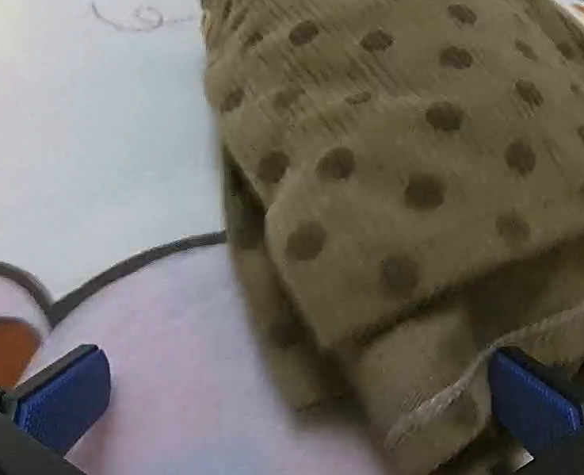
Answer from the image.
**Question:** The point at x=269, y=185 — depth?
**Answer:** Somewhere near 6.2 inches.

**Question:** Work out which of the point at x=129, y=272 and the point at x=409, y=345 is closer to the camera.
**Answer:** The nearer one is the point at x=409, y=345.

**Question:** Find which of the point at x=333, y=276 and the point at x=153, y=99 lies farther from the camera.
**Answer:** The point at x=153, y=99 is more distant.

